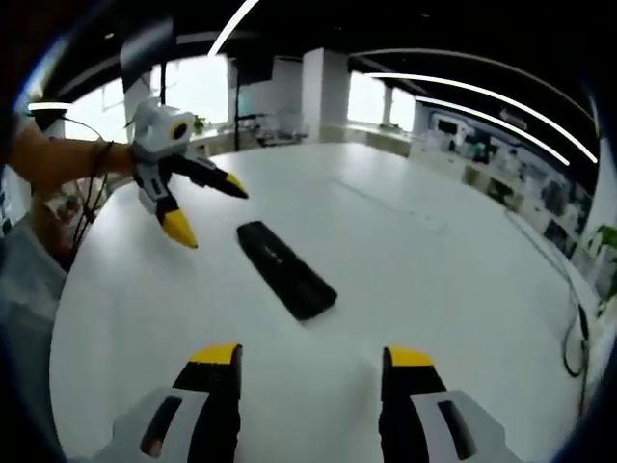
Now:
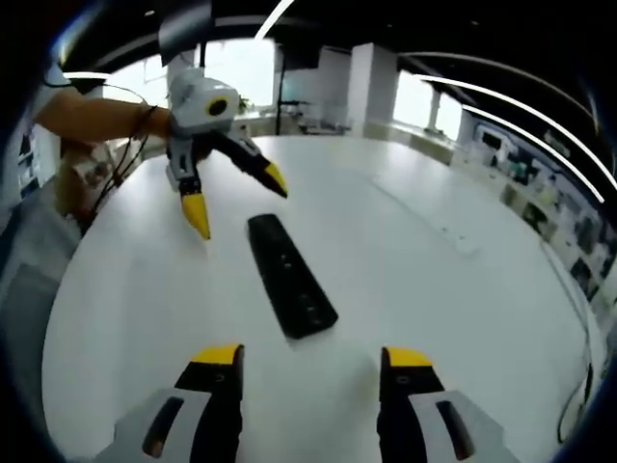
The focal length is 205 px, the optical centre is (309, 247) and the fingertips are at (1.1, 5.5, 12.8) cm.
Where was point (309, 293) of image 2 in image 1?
[305, 281]
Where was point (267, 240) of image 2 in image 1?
[257, 243]
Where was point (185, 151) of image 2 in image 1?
[154, 175]
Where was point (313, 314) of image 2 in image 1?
[313, 297]
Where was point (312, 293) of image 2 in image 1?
[309, 280]
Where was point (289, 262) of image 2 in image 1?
[280, 259]
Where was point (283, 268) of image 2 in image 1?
[276, 264]
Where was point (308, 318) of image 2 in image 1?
[309, 301]
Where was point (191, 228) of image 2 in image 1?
[175, 243]
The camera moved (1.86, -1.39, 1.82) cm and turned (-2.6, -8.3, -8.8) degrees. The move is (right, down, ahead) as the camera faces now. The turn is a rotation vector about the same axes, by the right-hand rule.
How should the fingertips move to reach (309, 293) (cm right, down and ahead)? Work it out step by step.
Match in image 1: (305, 281)
Lens distortion: small
With the camera's turn undone = (305, 281) rotated by (2.6, 8.3, 8.8) degrees = (330, 273)
Parallax in x = 330 − 309 = 21 px
Pixels from centre = 330 − 309 = 21 px
Depth = (focal length × move right − pixels from centre × move ahead) ÷ parallax = (205 × 1.86 − 21 × 1.82) ÷ 21 = (381.3 − 38.22) ÷ 21 = 343.08 ÷ 21 = 16.3 cm
Right of the camera = (x − centre x) × depth ÷ focal length = (309 − 309) × 16.3 ÷ 205 = 0.0 cm
Down from the camera = (y − centre y) × depth ÷ focal length = (293 − 247) × 16.3 ÷ 205 = 3.7 cm
Offset = (right, down, depth) − fingertips = (0.0, 3.7, 16.3) − (1.1, 5.5, 12.8) = (-1.1, -1.8, 3.5) cm
Would closing now pinch that exact spot? no
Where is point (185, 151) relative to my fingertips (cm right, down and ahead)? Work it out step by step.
Match in image 1: (154, 175)
Lens distortion: too large to triangulate
Depth by eye ≈ 18.4 cm
Right of the camera ≈ -14.2 cm
Down from the camera ≈ -11.0 cm
Offset = (right, down, depth) − fingertips = (-14.2, -11.0, 18.4) − (1.1, 5.5, 12.8) = (-15.3, -16.5, 5.6) cm
Would closing now pinch that exact spot? no
